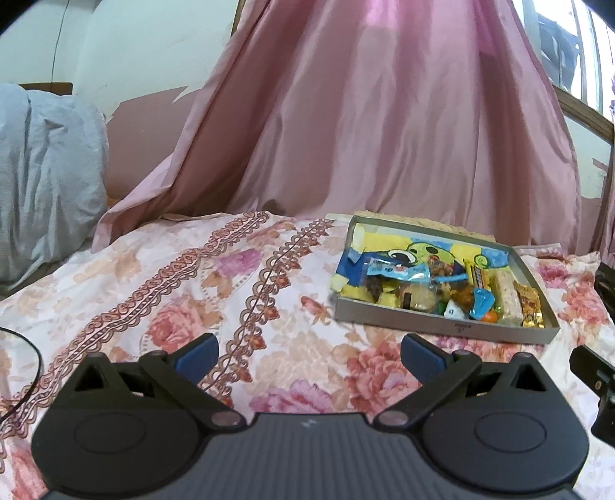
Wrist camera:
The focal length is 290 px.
How far apart are the pale cereal bar seen at (506, 294) and the blue packet seen at (398, 271) in real space, point to point?
Around 18.4 centimetres, point to point.
Estimate how far from the lens the pink curtain seen at (365, 115) is.
Looks like 65.7 centimetres.
Quick one: depth of the spot at pixel (403, 126)?
The camera is 61.6 centimetres from the spot at pixel (403, 126).
Does the spot at pixel (283, 199) appear closer to the camera than the floral bedspread seen at (231, 285) in this picture? Yes or no?
no
camera to the shallow grey tray seen at (442, 330) longer than camera to the blue packet seen at (398, 271)? Yes or no?
no
I'd like the distance from the camera to the orange-gold packet seen at (529, 304).
Estimated at 35.9 centimetres.
At what distance from the camera does the pale cereal bar seen at (506, 294) appear?
36.3 centimetres.
